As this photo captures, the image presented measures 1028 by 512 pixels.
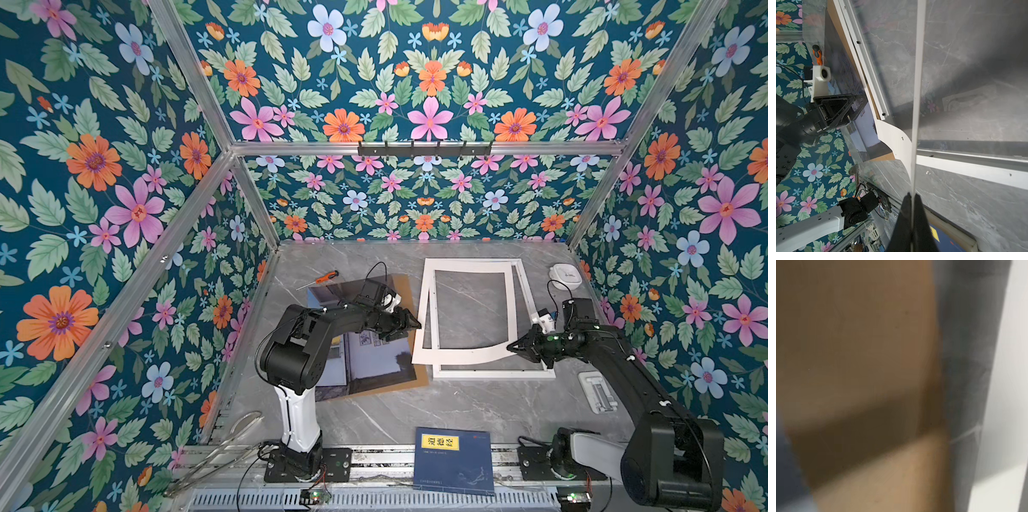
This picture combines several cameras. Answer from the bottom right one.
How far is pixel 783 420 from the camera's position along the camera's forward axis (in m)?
0.079

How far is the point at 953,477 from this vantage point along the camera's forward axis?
11.8 centimetres

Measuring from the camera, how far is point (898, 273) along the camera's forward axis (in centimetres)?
8.4

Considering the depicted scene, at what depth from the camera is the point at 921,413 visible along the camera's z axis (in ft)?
0.332

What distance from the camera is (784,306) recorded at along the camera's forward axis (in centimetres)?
7.2

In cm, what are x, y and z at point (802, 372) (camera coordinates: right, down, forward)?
(-1.9, -0.3, 7.8)

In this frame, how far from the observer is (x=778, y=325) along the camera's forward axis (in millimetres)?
72

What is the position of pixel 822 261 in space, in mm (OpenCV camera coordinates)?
(-15, -23, 73)

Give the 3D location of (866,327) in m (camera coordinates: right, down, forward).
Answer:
(-0.007, -0.013, 0.083)

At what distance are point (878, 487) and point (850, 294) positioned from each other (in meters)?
0.048

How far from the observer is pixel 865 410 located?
9.0 cm

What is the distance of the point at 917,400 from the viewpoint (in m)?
0.099

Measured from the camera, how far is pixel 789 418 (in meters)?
0.079
